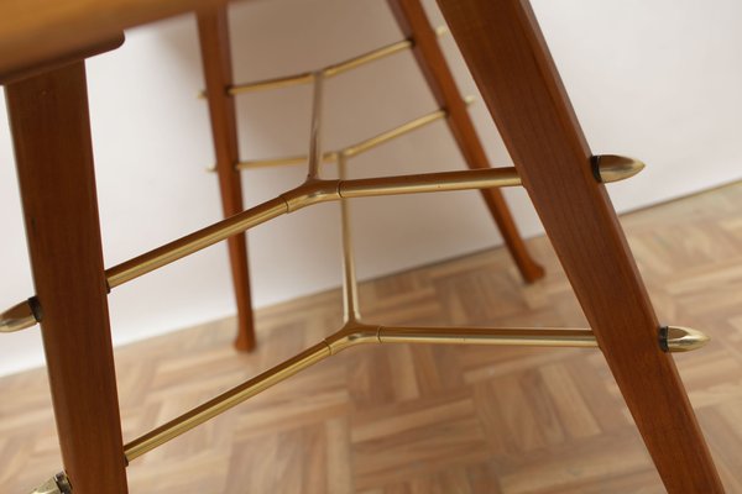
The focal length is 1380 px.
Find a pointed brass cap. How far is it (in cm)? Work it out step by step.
Pixel: (685, 339)
Edge pixels: (667, 337), (710, 340)
Apparent span = √((710 − 667)² + (340 − 337)²) = 43 px
Real span ≈ 3.2 cm
Distance from the camera = focal length × real span / apparent span = 1380 × 3.2 / 43 = 102.7 cm
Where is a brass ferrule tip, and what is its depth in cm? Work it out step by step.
Pixel: (615, 167)
Edge pixels: (592, 168), (643, 167)
Apparent span = √((643 − 592)² + (168 − 167)²) = 51 px
Real span ≈ 3.6 cm
Distance from the camera = focal length × real span / apparent span = 1380 × 3.6 / 51 = 97.4 cm
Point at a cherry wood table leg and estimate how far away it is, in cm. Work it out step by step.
Pixel: (226, 154)
Edge pixels: (212, 9), (249, 350)
Apparent span = √((249 − 212)² + (350 − 9)²) = 343 px
Real span ≈ 41.1 cm
Distance from the camera = focal length × real span / apparent span = 1380 × 41.1 / 343 = 165.4 cm
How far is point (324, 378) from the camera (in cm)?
163.1
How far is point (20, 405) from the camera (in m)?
1.809
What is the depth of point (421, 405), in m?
1.491
